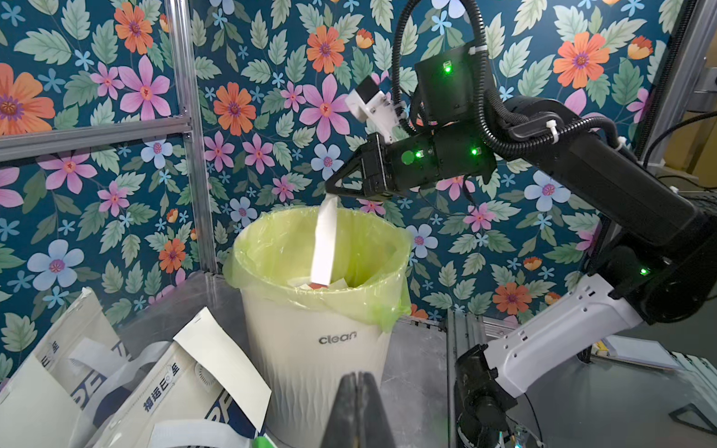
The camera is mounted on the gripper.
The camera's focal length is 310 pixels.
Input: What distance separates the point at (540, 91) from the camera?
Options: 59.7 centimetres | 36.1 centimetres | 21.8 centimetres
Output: 59.7 centimetres
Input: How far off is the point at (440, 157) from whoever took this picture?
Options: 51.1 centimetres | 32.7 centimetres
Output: 32.7 centimetres
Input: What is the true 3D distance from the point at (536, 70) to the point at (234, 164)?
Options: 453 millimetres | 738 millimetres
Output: 738 millimetres
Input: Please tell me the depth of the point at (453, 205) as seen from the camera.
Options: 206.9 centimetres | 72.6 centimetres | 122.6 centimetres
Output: 72.6 centimetres
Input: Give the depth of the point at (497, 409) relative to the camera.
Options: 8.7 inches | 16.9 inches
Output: 16.9 inches
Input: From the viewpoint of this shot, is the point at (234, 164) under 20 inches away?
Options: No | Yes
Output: No
